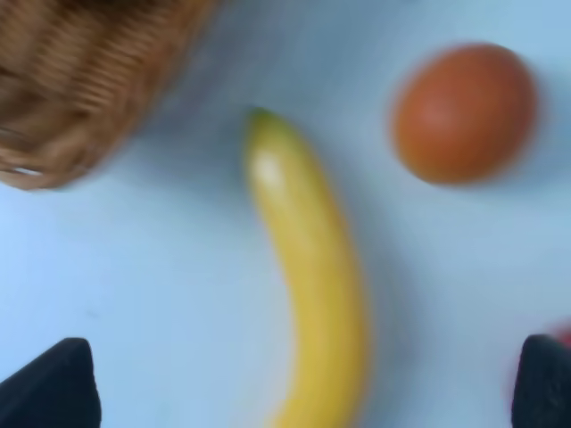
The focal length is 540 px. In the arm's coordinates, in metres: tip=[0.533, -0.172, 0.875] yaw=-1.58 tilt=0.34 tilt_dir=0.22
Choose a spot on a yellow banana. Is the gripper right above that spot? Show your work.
Yellow banana: pixel (308, 268)
Going straight down, the gripper lands at: (315, 267)
Offset right in the image ≈ -0.003 m
Offset up in the image ≈ 0.000 m
Image right, in the arm's axes = (cos(yaw), sin(yaw)) = (cos(-1.58), sin(-1.58)) = (-0.009, -1.000)
Image up, in the arm's axes = (-sin(yaw), cos(yaw)) = (1.000, -0.009)
Move = offset right × image right + offset up × image up = -0.003 × (-0.009, -1.000) + 0.000 × (1.000, -0.009) = (0.000, 0.003) m
New position = tip + move = (0.533, -0.172) + (0.000, 0.003) = (0.533, -0.169) m
Length of the move = √(0.000² + 0.003²) = 0.003 m
Lined up (within 0.02 m)? 0.003 < 0.02, so yes
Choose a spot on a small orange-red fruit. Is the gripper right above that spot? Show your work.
Small orange-red fruit: pixel (463, 111)
Going straight down, the gripper lands at: (315, 267)
Offset right in the image ≈ 0.060 m
Offset up in the image ≈ 0.068 m
Image right, in the arm's axes = (cos(yaw), sin(yaw)) = (cos(-1.58), sin(-1.58)) = (-0.009, -1.000)
Image up, in the arm's axes = (-sin(yaw), cos(yaw)) = (1.000, -0.009)
Move = offset right × image right + offset up × image up = 0.060 × (-0.009, -1.000) + 0.068 × (1.000, -0.009) = (0.067, -0.061) m
New position = tip + move = (0.533, -0.172) + (0.067, -0.061) = (0.600, -0.233) m
Length of the move = √(0.067² + (-0.061)²) = 0.091 m
Lined up (within 0.02 m)? 0.091 ≥ 0.02, so no
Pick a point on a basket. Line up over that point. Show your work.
Basket: pixel (81, 80)
Going straight down, the gripper lands at: (315, 267)
Offset right in the image ≈ -0.117 m
Offset up in the image ≈ 0.089 m
Image right, in the arm's axes = (cos(yaw), sin(yaw)) = (cos(-1.58), sin(-1.58)) = (-0.009, -1.000)
Image up, in the arm's axes = (-sin(yaw), cos(yaw)) = (1.000, -0.009)
Move = offset right × image right + offset up × image up = -0.117 × (-0.009, -1.000) + 0.089 × (1.000, -0.009) = (0.090, 0.116) m
New position = tip + move = (0.533, -0.172) + (0.090, 0.116) = (0.623, -0.056) m
Length of the move = √(0.090² + 0.116²) = 0.147 m
Already lined up (within 0.02 m)? 0.147 ≥ 0.02, so no
